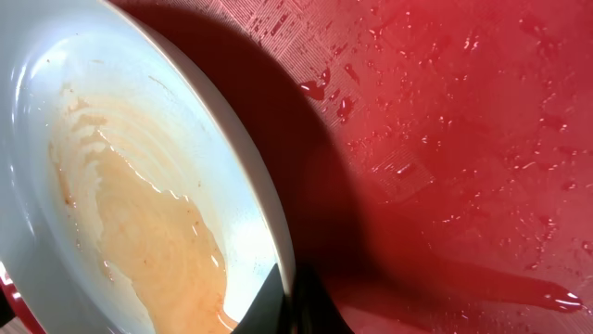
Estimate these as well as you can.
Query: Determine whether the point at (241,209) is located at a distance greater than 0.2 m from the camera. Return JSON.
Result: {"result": false}
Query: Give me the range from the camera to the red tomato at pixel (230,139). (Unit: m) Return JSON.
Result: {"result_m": null}
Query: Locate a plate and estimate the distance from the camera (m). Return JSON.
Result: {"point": [112, 186], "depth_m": 0.128}
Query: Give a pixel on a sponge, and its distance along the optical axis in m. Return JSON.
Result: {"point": null, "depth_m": null}
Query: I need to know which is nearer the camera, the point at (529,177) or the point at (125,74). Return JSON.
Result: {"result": "point at (529,177)"}
